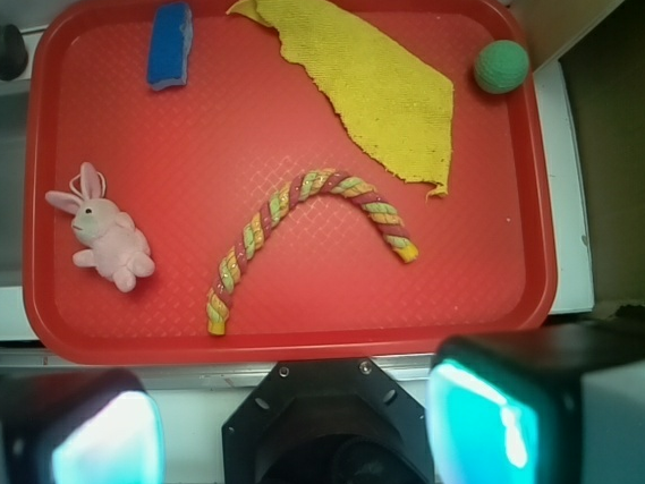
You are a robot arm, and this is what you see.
Q: What depth would a depth sensor at the camera report for the red tray near column 295, row 129?
A: 297 mm
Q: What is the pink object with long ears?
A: A plush rabbit
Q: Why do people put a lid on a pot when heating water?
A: A lid keeps heat in so the water boils faster.
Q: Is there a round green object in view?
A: Yes, there is
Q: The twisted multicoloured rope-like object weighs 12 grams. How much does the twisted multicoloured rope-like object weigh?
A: It weighs 12 grams.
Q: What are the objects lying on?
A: A red tray
